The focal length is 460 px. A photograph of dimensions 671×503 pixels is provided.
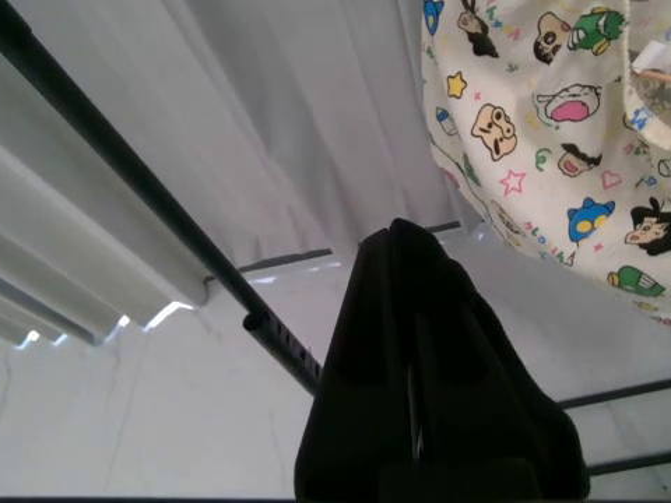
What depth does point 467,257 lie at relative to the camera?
1318 millimetres

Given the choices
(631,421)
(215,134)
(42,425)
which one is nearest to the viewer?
(631,421)

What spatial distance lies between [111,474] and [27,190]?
79.6 cm

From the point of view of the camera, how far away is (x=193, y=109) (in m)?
1.101

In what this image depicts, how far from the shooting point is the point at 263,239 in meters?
1.480

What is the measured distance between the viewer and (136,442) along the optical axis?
130.7cm

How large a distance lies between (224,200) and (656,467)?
1.233m

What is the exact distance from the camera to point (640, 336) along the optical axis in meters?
1.040

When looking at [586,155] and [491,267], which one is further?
[491,267]

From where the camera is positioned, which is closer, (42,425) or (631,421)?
(631,421)

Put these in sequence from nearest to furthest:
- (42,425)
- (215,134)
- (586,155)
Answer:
1. (586,155)
2. (215,134)
3. (42,425)

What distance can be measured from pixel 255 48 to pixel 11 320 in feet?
4.197

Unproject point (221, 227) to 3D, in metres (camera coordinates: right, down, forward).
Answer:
(-0.353, -0.075, 1.433)

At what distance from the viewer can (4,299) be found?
1.391 metres

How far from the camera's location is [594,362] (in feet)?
3.407

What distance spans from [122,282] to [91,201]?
12.66 inches

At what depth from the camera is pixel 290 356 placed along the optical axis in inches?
22.02

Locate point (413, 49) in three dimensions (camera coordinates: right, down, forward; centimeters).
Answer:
(16.9, -43.6, 96.8)

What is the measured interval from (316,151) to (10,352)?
1.382 m

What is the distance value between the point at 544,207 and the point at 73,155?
1.150m

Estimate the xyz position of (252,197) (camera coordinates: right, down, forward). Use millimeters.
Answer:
(-240, -156, 1334)

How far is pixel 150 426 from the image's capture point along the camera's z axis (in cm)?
132.3

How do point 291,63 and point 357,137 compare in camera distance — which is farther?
point 357,137
